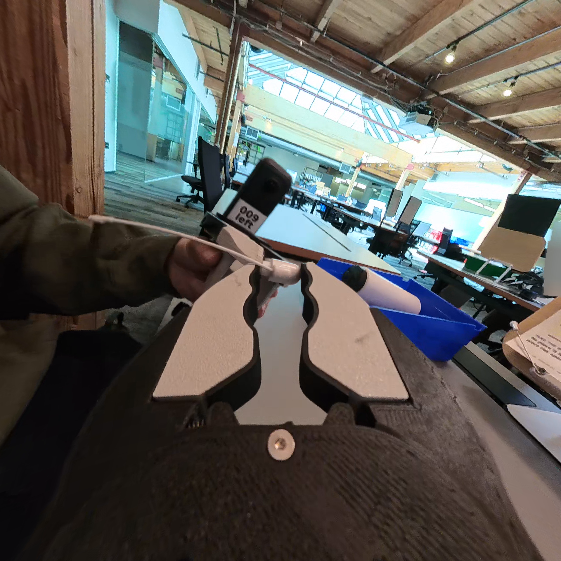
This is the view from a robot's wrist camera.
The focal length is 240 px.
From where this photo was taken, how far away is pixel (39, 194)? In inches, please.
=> Pixel (39, 194) sits about 22.1 inches away.
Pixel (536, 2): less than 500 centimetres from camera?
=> Yes.
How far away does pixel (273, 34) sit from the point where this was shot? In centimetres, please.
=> Approximately 402.4 centimetres.
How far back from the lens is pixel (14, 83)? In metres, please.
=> Its depth is about 0.492 metres.
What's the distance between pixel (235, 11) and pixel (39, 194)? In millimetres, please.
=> 5100 millimetres
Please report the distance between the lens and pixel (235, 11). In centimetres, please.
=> The camera is 369.6 centimetres from pixel (235, 11).
